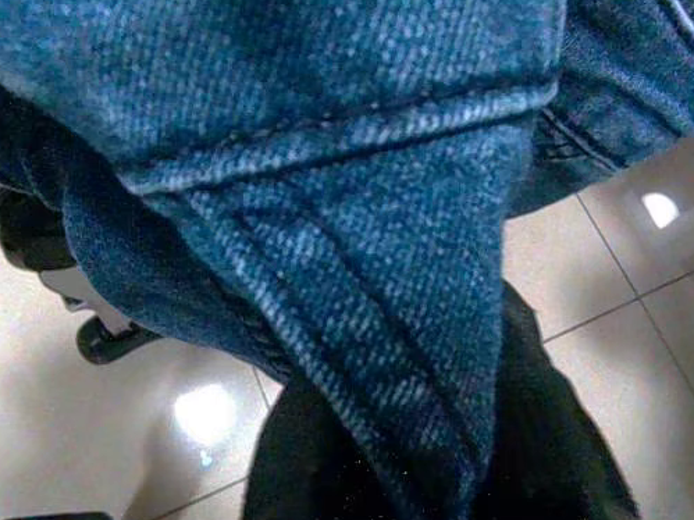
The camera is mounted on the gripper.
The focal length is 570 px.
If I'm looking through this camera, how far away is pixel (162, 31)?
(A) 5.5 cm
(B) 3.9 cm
A
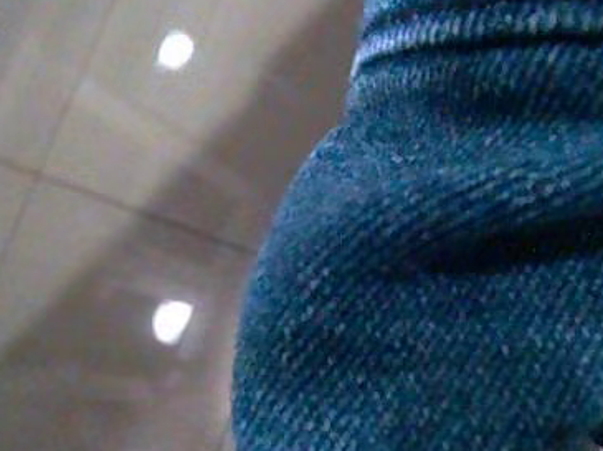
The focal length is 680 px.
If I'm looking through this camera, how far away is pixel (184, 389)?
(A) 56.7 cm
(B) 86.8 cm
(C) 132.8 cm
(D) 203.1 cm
B
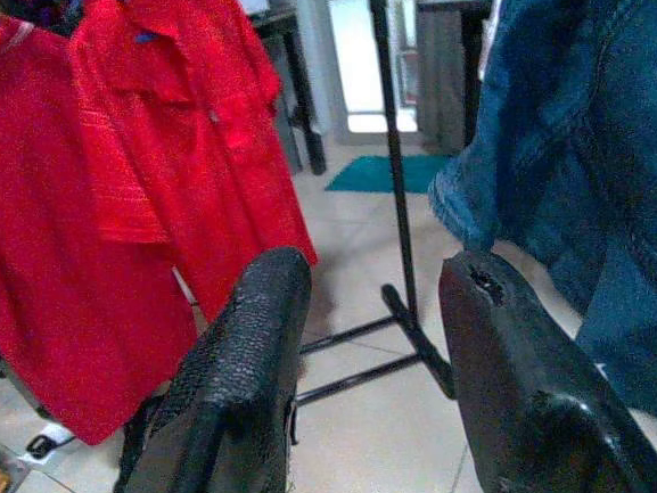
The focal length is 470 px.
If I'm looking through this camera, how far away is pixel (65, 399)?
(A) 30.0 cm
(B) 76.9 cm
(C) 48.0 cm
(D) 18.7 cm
B
